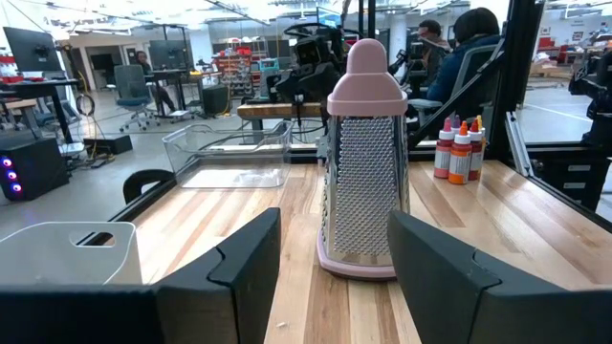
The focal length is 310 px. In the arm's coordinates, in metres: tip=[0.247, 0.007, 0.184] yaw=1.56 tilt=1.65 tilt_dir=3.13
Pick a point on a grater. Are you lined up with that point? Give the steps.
Grater: pixel (363, 154)
Where the gripper would land if it went straight down: below the image
Offset right in the image ≈ 0.045 m
Offset up in the image ≈ 0.213 m
Image right, in the arm's axes = (cos(yaw), sin(yaw)) = (cos(1.56), sin(1.56)) = (0.011, 1.000)
Image up, in the arm's axes = (-sin(yaw), cos(yaw)) = (-1.000, 0.011)
Move = offset right × image right + offset up × image up = 0.045 × (0.011, 1.000) + 0.213 × (-1.000, 0.011) = (-0.213, 0.047) m
Target = tip + move = (0.247, 0.007) + (-0.213, 0.047) = (0.034, 0.054) m
Length of the move = √((-0.213)² + 0.047²) = 0.218 m
Lined up (within 0.02 m)? 0.218 ≥ 0.02, so no
